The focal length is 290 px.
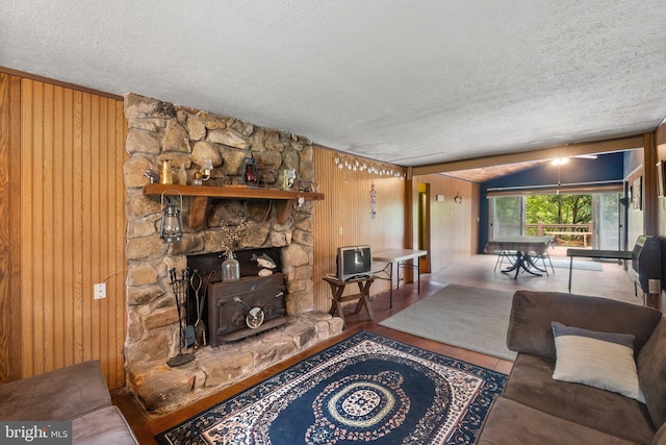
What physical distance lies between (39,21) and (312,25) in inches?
52.6

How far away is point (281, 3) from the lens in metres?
1.33

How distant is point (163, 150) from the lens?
247cm

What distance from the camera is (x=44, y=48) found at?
5.51ft

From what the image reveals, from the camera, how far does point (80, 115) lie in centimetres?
217

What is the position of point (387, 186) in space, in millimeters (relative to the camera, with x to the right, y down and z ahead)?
(977, -651, 5266)

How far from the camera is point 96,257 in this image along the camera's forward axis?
2.24 metres

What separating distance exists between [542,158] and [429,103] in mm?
2688

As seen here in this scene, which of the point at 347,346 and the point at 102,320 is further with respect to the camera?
the point at 347,346

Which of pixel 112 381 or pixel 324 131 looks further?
pixel 324 131

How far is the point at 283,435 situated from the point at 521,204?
10.3 metres

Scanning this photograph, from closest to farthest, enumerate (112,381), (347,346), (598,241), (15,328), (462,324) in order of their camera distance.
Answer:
1. (15,328)
2. (112,381)
3. (347,346)
4. (462,324)
5. (598,241)

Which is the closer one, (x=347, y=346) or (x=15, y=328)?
(x=15, y=328)

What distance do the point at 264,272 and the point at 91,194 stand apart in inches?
61.7

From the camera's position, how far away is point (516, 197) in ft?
31.4

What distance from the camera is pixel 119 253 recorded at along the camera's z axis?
234 centimetres

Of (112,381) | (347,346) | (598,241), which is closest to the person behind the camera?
(112,381)

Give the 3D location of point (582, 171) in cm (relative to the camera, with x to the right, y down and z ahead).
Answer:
(678, -139, 801)

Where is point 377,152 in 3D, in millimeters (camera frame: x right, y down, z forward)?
(664, -1047, 4422)

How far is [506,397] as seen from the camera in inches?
61.0

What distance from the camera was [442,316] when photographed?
3898 mm

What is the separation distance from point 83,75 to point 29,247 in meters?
1.21

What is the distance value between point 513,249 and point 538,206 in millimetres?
6992
